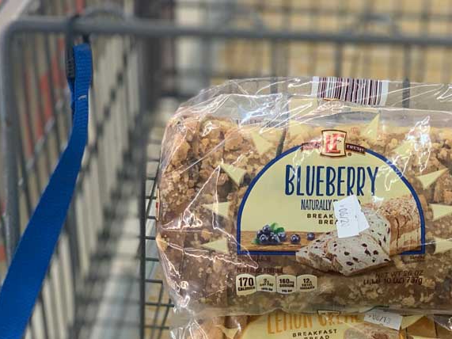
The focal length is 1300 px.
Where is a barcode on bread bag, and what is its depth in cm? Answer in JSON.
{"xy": [351, 89], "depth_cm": 71.7}
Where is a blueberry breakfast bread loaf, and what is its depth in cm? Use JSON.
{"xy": [355, 201], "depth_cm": 65.8}
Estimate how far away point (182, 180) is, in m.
0.661
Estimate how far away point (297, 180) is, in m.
0.656
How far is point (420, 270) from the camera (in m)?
0.663
